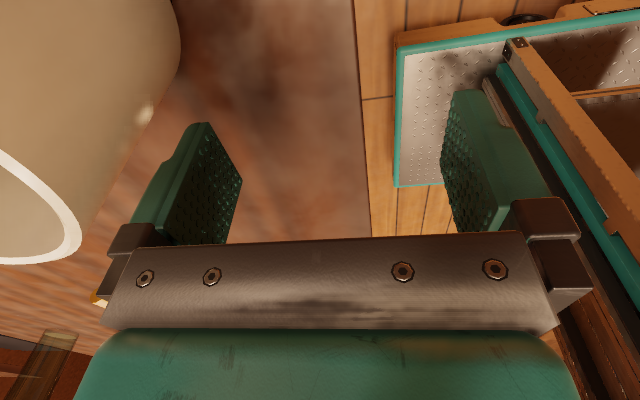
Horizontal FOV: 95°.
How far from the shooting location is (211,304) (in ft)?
0.213

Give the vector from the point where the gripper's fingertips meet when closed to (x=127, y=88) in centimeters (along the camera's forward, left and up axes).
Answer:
(-3.9, 6.3, 0.9)

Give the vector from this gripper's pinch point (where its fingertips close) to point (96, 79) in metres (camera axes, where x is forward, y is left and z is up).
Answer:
(-0.051, 0.063, 0.007)

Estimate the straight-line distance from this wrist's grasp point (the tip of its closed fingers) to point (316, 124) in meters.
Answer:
0.039

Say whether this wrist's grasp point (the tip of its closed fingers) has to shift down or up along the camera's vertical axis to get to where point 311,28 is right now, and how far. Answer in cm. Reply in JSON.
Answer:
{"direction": "up", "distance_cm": 4.7}

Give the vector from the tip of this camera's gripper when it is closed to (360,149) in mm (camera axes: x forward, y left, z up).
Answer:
(48, -20, 6)

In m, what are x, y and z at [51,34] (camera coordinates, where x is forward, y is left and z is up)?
(0.068, 0.062, 0.038)

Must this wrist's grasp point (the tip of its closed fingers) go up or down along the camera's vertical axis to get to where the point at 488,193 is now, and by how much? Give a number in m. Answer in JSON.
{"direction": "down", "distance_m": 0.023}

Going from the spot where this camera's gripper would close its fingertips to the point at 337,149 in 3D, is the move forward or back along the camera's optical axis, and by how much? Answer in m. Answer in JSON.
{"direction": "forward", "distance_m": 0.049}

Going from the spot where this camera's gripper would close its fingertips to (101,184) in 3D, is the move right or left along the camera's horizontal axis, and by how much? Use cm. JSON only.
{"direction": "left", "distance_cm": 6.6}

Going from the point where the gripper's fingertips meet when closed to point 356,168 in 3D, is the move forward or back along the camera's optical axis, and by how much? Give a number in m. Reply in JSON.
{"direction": "forward", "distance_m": 0.062}

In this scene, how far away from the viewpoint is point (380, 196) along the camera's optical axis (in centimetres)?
144.1

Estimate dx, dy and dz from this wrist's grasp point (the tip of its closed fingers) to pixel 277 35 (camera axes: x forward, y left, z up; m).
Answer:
(-0.002, 0.022, 0.046)

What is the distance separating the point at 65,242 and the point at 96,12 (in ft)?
0.212

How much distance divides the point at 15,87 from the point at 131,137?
0.039 metres

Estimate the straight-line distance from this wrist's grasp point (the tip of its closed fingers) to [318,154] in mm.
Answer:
53

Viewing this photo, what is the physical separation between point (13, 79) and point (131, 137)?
3.9 centimetres

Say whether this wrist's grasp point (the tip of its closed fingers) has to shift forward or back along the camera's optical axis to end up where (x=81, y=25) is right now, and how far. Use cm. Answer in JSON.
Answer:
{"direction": "back", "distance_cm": 5.3}

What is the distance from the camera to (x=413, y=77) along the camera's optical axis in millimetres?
795

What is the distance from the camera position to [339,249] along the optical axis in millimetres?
68
